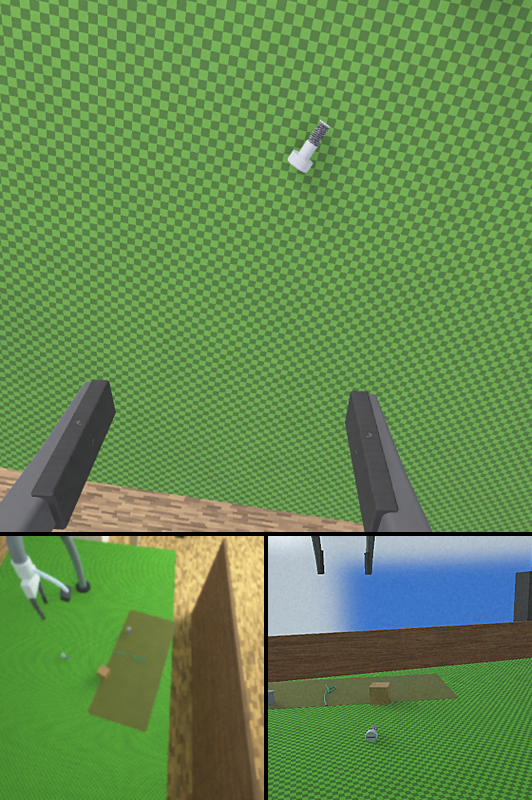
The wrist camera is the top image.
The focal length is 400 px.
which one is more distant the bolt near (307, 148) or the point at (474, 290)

point at (474, 290)

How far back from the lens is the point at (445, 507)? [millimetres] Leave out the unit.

655

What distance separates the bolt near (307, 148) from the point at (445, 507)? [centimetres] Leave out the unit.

62.5

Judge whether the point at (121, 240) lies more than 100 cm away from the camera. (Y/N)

N

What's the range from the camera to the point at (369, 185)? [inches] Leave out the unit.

16.1

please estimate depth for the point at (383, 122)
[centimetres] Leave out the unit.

38.1

